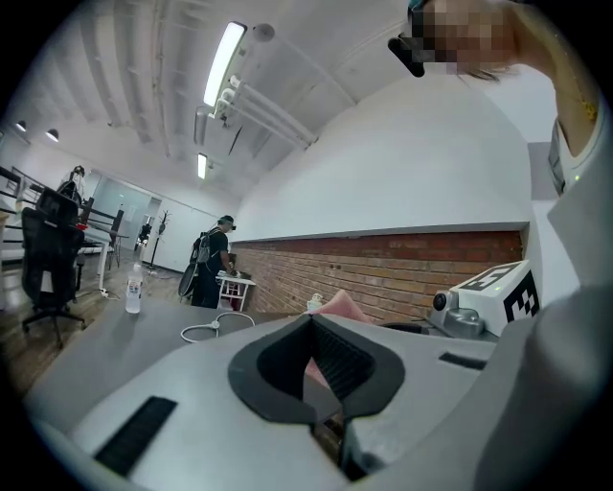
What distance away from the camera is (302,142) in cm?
183.7

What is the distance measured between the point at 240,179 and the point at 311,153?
2.838m

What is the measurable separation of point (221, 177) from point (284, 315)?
14.460 ft

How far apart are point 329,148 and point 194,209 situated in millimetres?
4498

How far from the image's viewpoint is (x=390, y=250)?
81.5cm

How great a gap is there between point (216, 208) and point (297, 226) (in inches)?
162.66

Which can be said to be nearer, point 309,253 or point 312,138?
point 309,253

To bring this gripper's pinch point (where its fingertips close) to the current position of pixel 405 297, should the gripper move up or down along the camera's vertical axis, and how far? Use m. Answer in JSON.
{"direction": "down", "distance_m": 0.240}

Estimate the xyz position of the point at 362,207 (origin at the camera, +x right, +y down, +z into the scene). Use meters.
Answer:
(0.361, -0.239, 0.918)

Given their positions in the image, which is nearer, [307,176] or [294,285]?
[294,285]

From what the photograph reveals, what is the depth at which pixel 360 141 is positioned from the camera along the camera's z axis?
1.116 meters

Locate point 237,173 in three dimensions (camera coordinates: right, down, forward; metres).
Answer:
(-1.905, -1.885, 3.431)

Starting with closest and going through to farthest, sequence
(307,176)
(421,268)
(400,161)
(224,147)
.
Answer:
(421,268) < (400,161) < (307,176) < (224,147)

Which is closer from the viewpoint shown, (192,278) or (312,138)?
(192,278)

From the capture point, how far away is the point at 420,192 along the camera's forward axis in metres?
0.640

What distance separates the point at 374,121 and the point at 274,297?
2138mm

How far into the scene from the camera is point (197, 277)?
159.7 centimetres

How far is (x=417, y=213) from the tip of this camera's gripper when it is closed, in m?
0.791

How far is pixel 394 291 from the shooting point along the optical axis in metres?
0.730

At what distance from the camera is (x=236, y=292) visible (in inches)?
79.01

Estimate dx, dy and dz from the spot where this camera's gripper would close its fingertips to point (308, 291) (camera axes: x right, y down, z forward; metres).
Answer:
(-0.003, 0.368, 1.133)

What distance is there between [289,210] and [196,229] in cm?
393.4

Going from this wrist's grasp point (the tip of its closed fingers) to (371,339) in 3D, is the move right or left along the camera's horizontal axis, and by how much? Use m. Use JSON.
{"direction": "right", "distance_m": 0.027}

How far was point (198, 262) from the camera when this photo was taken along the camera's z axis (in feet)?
5.285

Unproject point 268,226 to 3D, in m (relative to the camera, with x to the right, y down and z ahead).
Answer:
(-0.576, -0.242, 2.054)

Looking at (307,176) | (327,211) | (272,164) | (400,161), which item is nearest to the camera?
(400,161)

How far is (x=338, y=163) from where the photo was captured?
1260 millimetres
